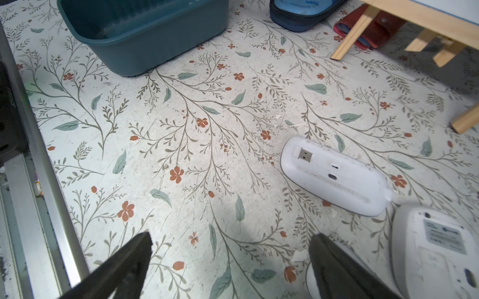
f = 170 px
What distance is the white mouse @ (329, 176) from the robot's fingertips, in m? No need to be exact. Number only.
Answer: 0.13
